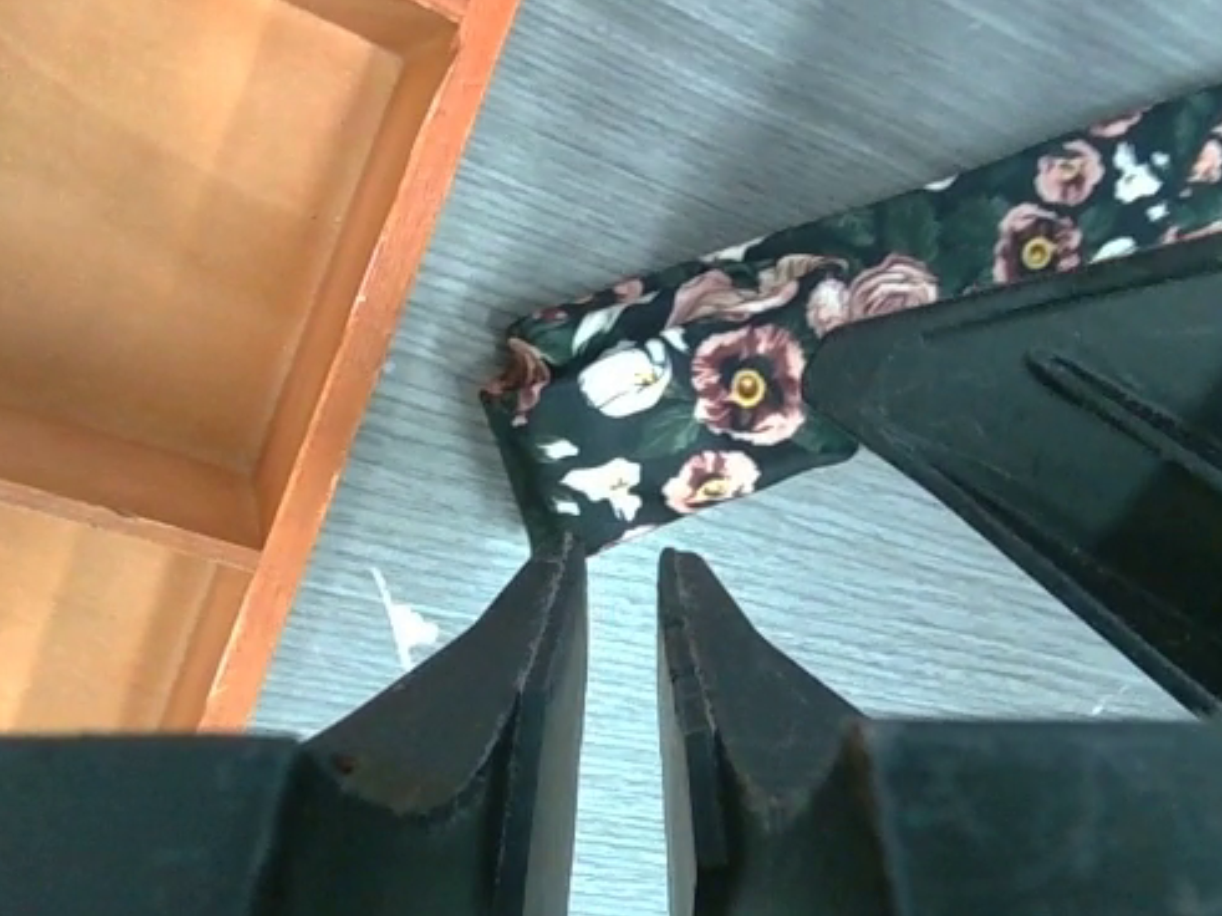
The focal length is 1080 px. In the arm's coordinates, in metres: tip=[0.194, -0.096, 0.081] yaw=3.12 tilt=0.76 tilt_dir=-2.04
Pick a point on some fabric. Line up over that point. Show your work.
Fabric: at (653, 419)
Going straight down, the gripper lands at: (502, 479)
Error right in the image ≈ 0.025 m
Error up in the image ≈ 0.012 m
Image right, in the arm's axes = (cos(yaw), sin(yaw)) = (cos(3.12), sin(3.12)) = (-1.000, 0.022)
Image up, in the arm's axes = (-sin(yaw), cos(yaw)) = (-0.022, -1.000)
Move = error right × image right + error up × image up = 0.025 × (-1.000, 0.022) + 0.012 × (-0.022, -1.000) = (-0.025, -0.011) m
New position = tip + move = (0.194, -0.096) + (-0.025, -0.011) = (0.169, -0.107) m
Length of the move = √((-0.025)² + (-0.011)²) = 0.027 m
Lined up before the move (within 0.02 m)? 0.027 ≥ 0.02, so no
